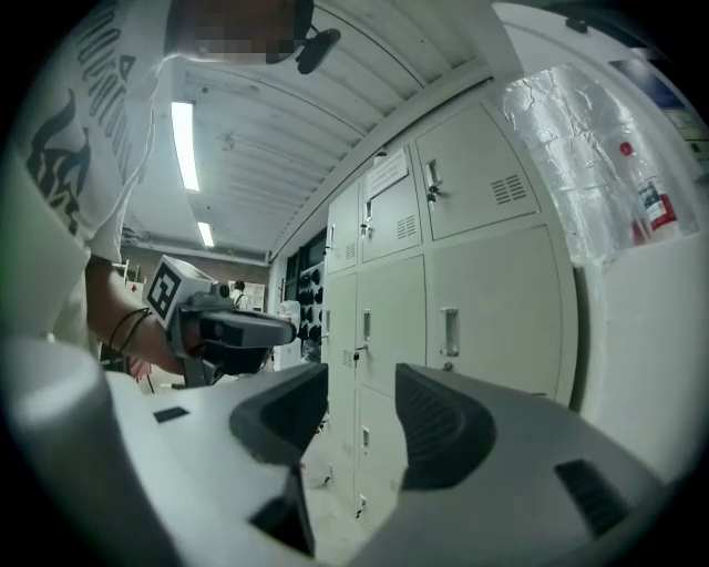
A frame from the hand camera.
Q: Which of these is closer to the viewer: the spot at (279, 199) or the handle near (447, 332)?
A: The handle near (447, 332)
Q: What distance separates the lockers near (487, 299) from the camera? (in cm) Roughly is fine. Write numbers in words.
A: Twenty-nine centimetres
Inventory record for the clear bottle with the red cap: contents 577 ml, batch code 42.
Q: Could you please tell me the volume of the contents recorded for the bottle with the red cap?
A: The recorded volume of the bottle's contents is 577 ml.
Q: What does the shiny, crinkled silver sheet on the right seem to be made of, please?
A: Metallic foil
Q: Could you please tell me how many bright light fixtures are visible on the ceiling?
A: Two bright light fixtures are visible on the ceiling.
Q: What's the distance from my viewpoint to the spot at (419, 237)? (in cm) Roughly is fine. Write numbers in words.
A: Forty-five centimetres
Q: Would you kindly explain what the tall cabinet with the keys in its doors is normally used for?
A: It is normally used for storing belongings securely.
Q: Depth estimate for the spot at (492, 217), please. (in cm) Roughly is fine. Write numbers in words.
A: Thirty centimetres
